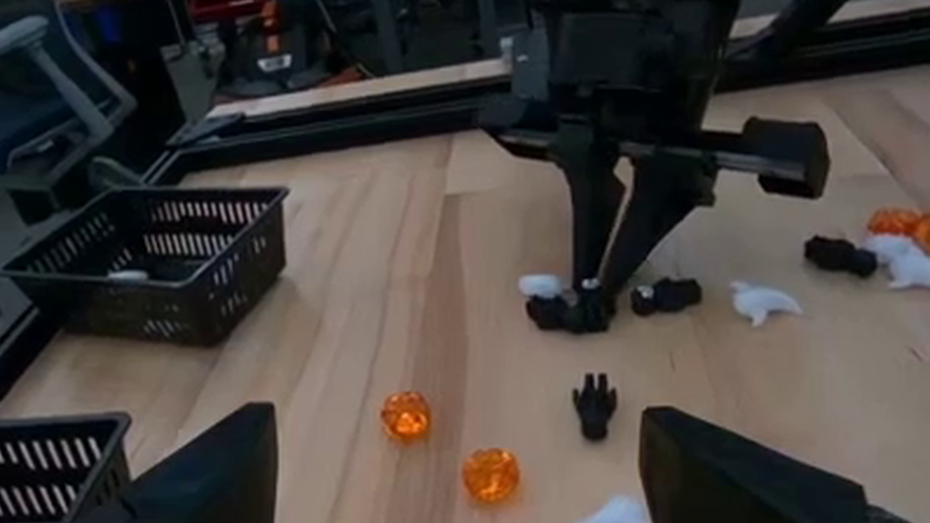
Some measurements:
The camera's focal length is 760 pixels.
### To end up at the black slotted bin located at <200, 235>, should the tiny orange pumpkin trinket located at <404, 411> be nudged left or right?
Left

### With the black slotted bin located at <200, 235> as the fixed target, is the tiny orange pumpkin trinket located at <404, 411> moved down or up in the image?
Up

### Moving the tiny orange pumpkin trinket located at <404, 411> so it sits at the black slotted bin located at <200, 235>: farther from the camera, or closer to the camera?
Farther

